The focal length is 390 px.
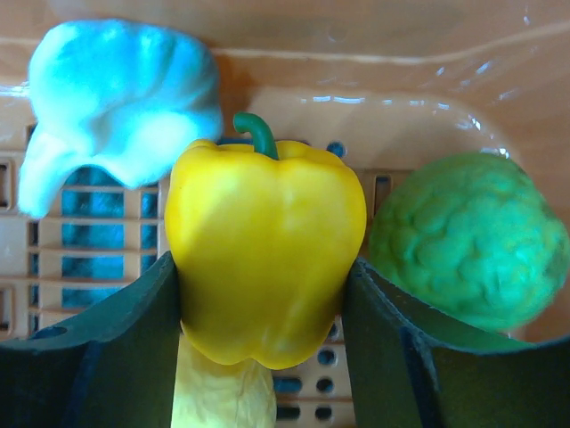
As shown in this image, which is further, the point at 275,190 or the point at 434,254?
the point at 434,254

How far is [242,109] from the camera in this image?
19.7 centimetres

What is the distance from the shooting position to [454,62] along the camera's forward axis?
0.164 metres

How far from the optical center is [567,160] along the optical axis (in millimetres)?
185

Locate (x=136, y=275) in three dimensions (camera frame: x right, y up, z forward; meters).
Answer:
(-0.077, -0.032, 0.196)

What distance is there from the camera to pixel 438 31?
0.140 m

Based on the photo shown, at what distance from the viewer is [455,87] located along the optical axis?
19.1 centimetres

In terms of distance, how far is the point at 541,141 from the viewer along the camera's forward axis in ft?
0.647

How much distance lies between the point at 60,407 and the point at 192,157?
0.238 ft

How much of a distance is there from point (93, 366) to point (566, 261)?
15.3 cm

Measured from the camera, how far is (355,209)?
0.116 metres

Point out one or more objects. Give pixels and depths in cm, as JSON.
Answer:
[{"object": "yellow pepper", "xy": [263, 235], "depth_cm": 11.0}, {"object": "white garlic", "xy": [116, 107], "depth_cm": 14.1}, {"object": "green cabbage", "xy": [467, 235], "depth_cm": 13.7}]

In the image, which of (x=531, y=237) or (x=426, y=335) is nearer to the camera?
(x=426, y=335)

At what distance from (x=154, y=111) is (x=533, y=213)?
0.145 meters

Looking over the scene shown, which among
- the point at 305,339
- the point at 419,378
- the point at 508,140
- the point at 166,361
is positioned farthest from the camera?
the point at 508,140

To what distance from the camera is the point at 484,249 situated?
0.442 ft

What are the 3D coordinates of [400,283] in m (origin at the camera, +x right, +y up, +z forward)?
(0.046, -0.028, 0.156)

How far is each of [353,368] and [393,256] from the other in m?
0.055
